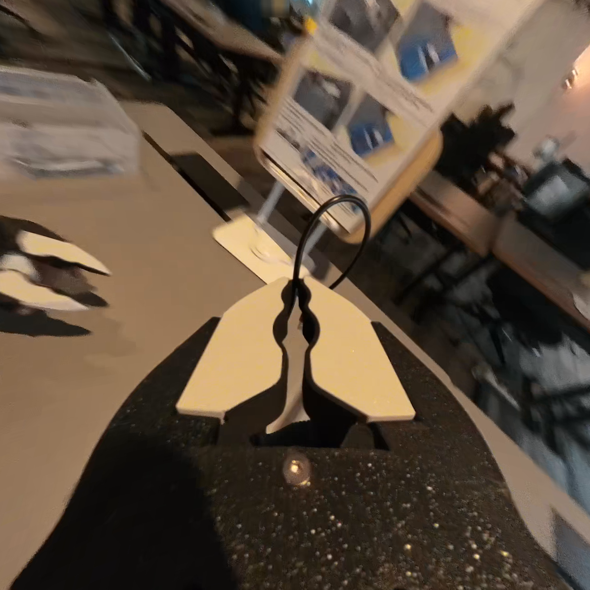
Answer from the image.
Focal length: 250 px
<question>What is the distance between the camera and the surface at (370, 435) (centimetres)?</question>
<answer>6.0</answer>
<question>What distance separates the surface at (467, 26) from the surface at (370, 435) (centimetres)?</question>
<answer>53.0</answer>
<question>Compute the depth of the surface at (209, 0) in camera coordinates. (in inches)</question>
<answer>96.7</answer>
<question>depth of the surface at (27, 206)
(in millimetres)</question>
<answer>453</answer>
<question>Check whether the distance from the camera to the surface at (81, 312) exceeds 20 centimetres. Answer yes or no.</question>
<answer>yes</answer>
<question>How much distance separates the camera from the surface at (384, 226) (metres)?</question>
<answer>2.470</answer>
